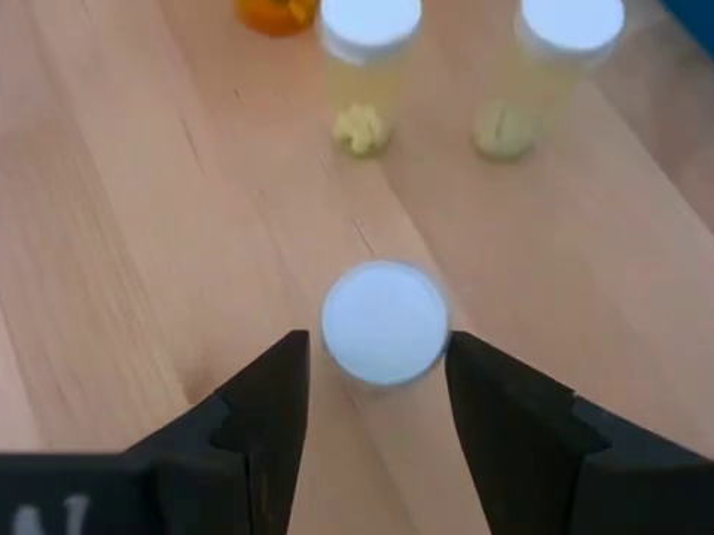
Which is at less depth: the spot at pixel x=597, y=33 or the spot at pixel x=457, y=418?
the spot at pixel x=457, y=418

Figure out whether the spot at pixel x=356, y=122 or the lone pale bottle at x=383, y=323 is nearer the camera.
the lone pale bottle at x=383, y=323

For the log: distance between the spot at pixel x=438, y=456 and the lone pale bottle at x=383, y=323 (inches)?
2.8 inches

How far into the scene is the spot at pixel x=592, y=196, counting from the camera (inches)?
7.0 inches

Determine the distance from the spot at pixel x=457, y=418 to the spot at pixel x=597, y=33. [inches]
4.1 inches

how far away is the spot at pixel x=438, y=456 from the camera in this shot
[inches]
6.0 inches

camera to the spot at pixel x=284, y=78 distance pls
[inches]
7.6 inches

